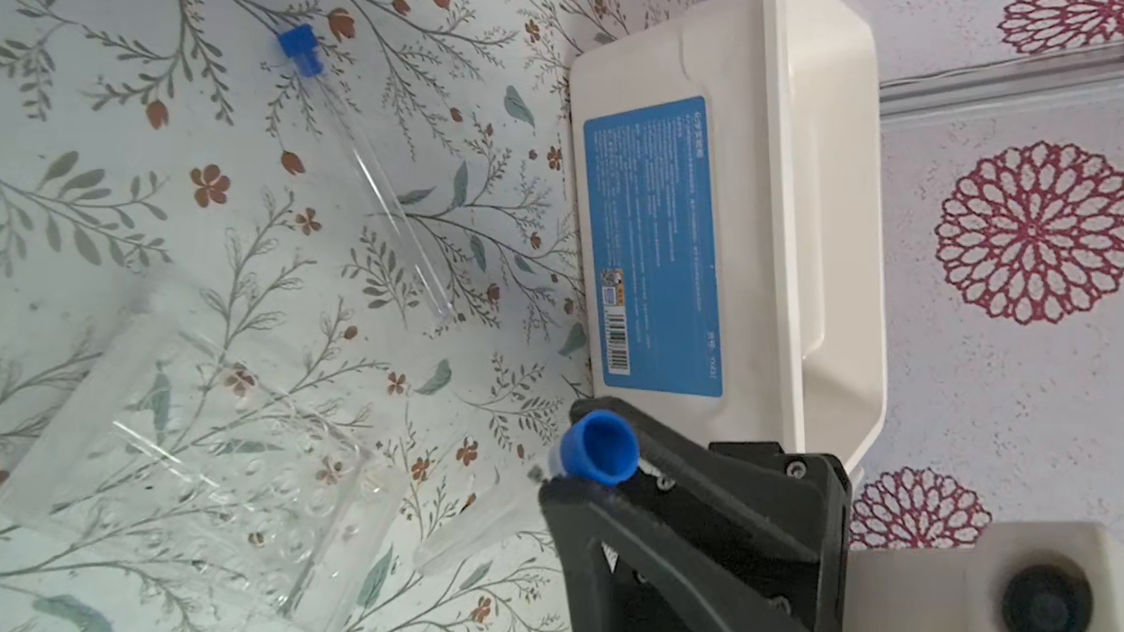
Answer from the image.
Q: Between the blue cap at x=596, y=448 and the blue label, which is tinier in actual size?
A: the blue cap
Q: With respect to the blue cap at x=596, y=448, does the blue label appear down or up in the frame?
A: up
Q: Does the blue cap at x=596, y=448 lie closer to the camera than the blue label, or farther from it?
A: closer
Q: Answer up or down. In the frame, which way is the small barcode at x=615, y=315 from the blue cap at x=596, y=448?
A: up
